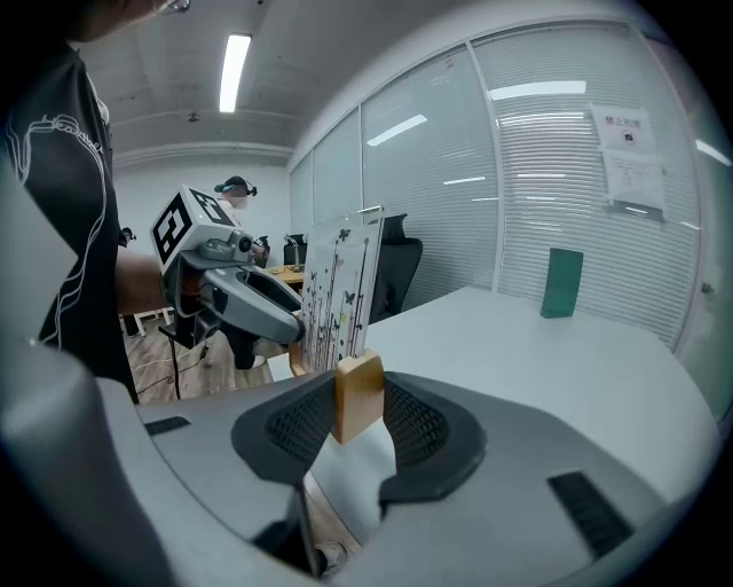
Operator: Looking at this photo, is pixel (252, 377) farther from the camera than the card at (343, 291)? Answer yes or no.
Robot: Yes
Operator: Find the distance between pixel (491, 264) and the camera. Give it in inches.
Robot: 31.0 in
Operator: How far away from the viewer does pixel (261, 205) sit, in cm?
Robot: 286.0 cm
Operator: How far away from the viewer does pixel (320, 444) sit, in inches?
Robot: 3.2 in
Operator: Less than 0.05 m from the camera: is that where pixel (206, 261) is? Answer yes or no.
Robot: No
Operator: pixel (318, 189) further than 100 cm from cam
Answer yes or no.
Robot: Yes
